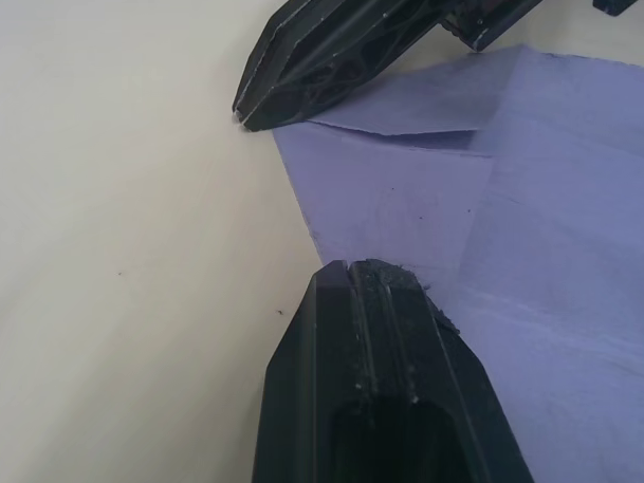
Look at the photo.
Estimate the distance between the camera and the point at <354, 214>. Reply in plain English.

4.1 inches, roughly.

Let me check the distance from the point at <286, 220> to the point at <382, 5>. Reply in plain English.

That's roughly 2.3 inches.

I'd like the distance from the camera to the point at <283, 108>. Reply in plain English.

4.6 inches from the camera.

